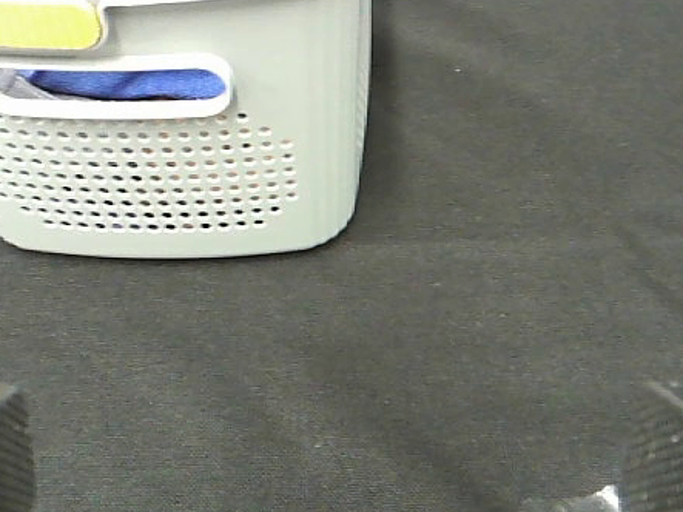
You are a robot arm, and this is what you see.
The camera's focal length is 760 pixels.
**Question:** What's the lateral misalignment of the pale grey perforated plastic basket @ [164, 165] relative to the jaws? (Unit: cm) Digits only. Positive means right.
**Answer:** -8.7

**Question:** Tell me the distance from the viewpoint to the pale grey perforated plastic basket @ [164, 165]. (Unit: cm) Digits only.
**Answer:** 41.6

